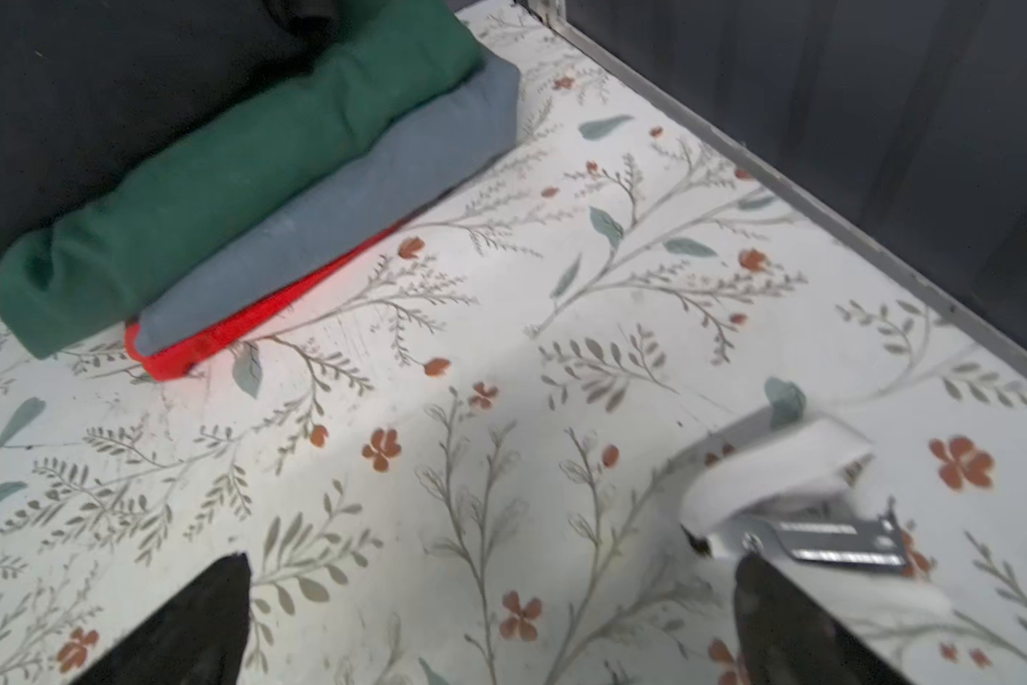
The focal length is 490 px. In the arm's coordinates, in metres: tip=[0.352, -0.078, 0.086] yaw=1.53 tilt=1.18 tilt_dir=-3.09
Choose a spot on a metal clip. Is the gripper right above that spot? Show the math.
Metal clip: at (795, 483)
Where the gripper would land: (540, 645)
Gap right in the picture ≈ 0.078 m
Gap up in the picture ≈ 0.030 m
Picture right, in the arm's axes = (cos(yaw), sin(yaw)) = (cos(1.53), sin(1.53)) = (0.041, 0.999)
Picture up, in the arm's axes = (-sin(yaw), cos(yaw)) = (-0.999, 0.041)
Move = gap right × picture right + gap up × picture up = 0.078 × (0.041, 0.999) + 0.030 × (-0.999, 0.041) = (-0.027, 0.079) m
New position = tip + move = (0.352, -0.078) + (-0.027, 0.079) = (0.325, 0.001) m
Distance to move = √((-0.027)² + 0.079²) = 0.083 m
Lined up (within 0.02 m)? 0.083 ≥ 0.02, so no
